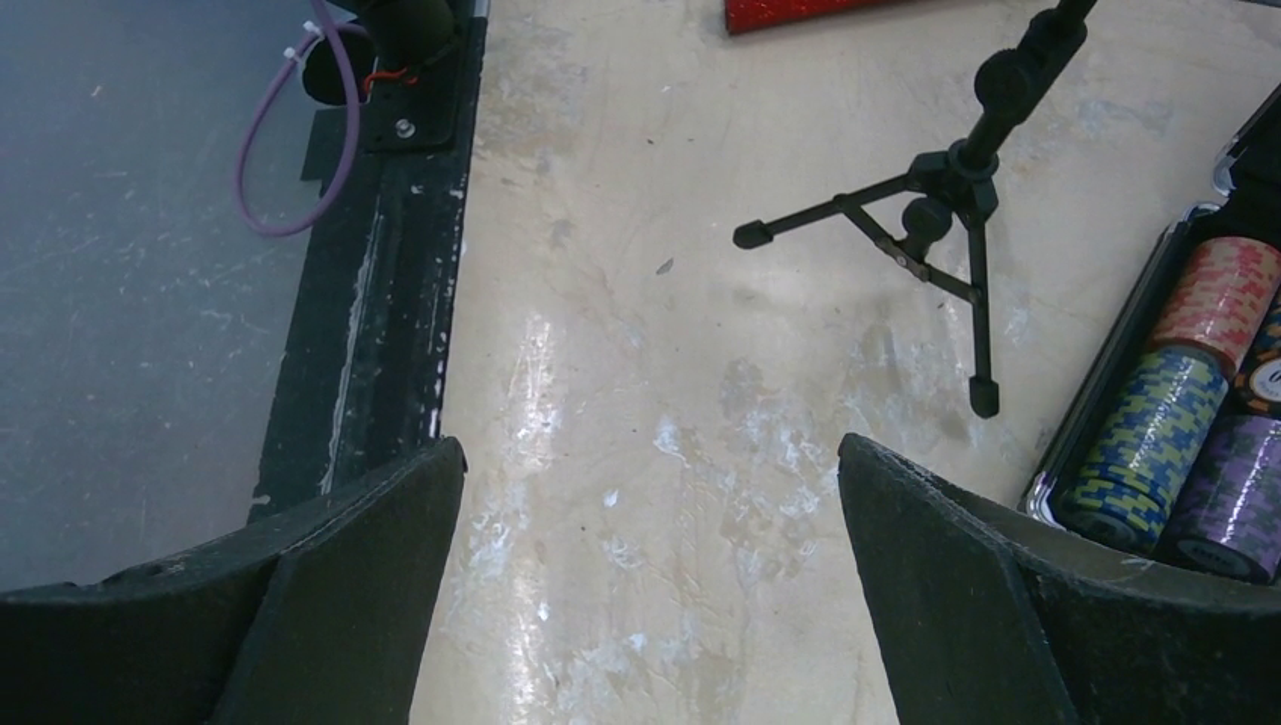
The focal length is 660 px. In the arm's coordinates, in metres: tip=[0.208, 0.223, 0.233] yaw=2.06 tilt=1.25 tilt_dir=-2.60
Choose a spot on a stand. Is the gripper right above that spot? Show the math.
Stand: pixel (949, 174)
Going straight down, the gripper lands at: (703, 595)
Offset right in the picture ≈ 0.119 m
Offset up in the picture ≈ 0.157 m
Picture right, in the arm's axes = (cos(yaw), sin(yaw)) = (cos(2.06), sin(2.06)) = (-0.470, 0.883)
Picture up, in the arm's axes = (-sin(yaw), cos(yaw)) = (-0.883, -0.470)
Move = offset right * picture right + offset up * picture up = 0.119 * (-0.470, 0.883) + 0.157 * (-0.883, -0.470) = (-0.195, 0.031) m
Target = tip + move = (0.208, 0.223) + (-0.195, 0.031) = (0.013, 0.254) m
Distance to move = sqrt((-0.195)^2 + 0.031^2) = 0.197 m
Lined up (within 0.02 m)? 0.197 >= 0.02, so no
